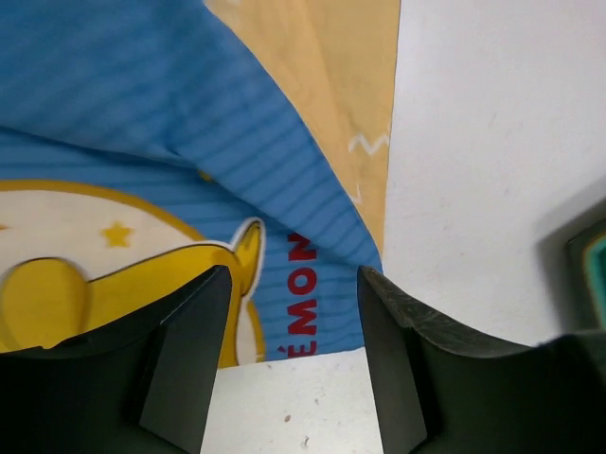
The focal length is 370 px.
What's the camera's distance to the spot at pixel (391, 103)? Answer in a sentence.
Relative to the camera, the spot at pixel (391, 103) sits at a depth of 9.6 inches.
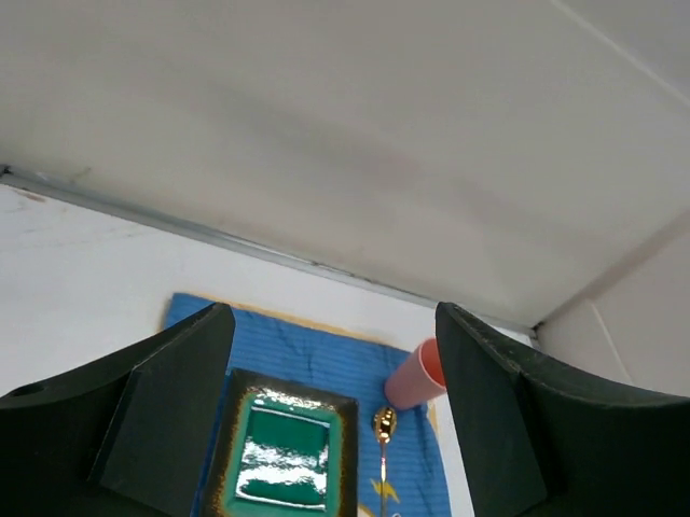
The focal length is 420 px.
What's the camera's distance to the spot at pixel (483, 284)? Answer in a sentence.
Relative to the camera, the spot at pixel (483, 284) sits at a depth of 36.8 inches.
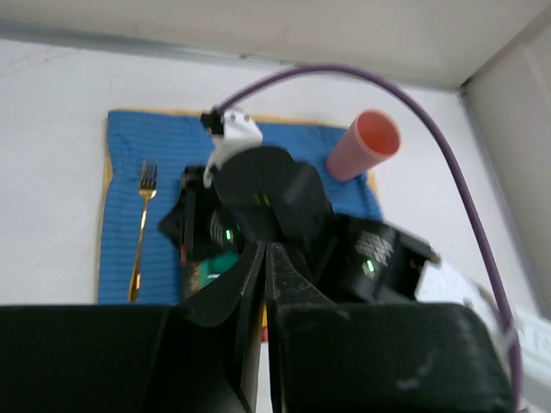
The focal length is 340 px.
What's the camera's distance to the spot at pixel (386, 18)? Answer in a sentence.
Relative to the camera, the spot at pixel (386, 18) sits at a depth of 25.5 inches.
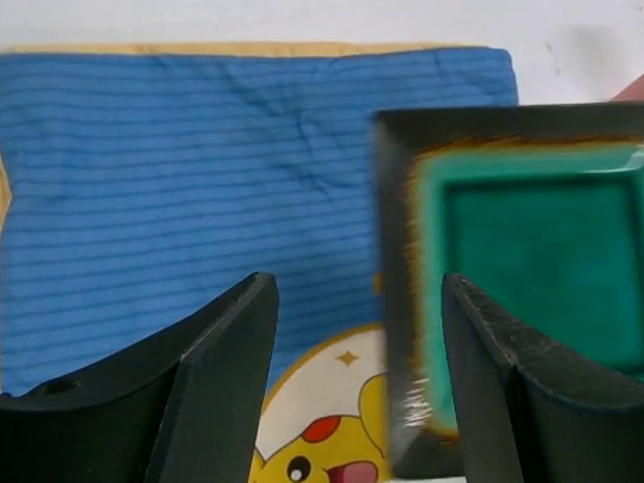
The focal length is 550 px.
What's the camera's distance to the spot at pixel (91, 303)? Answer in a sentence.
Relative to the camera, the spot at pixel (91, 303) sits at a depth of 16.4 inches.
